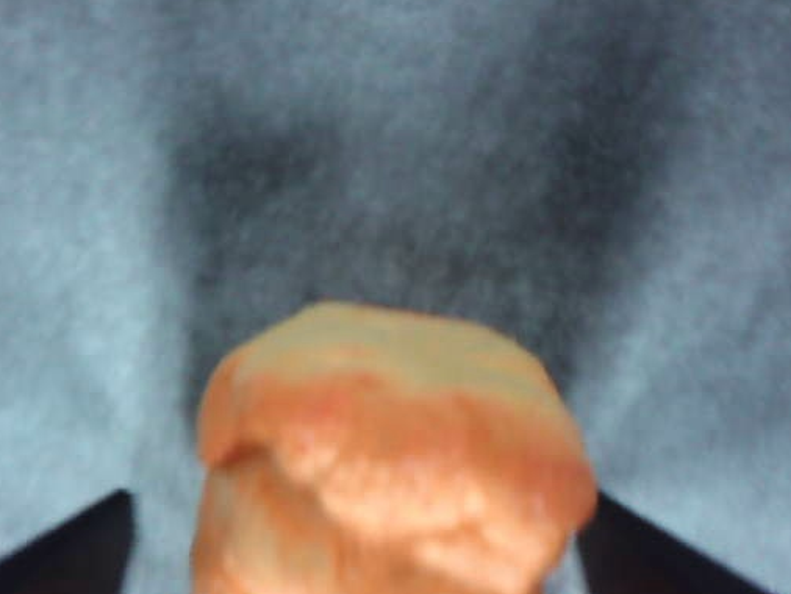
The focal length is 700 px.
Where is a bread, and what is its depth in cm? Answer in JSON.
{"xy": [399, 486], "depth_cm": 9.1}
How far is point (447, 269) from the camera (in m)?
0.119
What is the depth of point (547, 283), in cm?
11.8
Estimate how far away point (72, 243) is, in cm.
12.6
